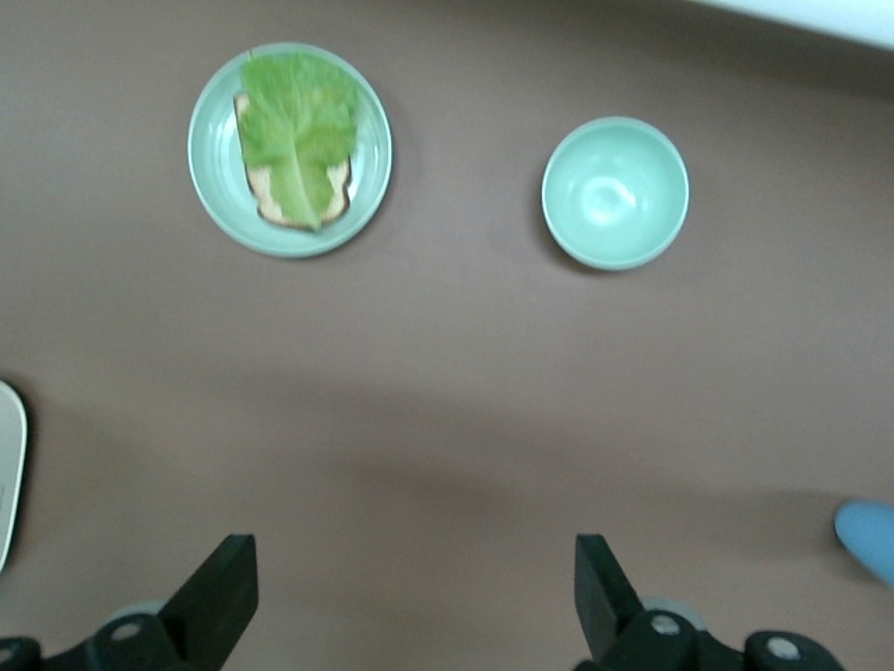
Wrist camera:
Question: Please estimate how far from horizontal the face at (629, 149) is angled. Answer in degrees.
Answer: 46°

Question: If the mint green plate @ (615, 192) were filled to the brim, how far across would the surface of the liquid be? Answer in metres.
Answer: 0.126 metres

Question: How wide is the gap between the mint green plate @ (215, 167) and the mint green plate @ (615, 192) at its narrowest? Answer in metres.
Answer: 0.147 metres

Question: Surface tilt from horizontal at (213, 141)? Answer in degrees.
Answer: 15°

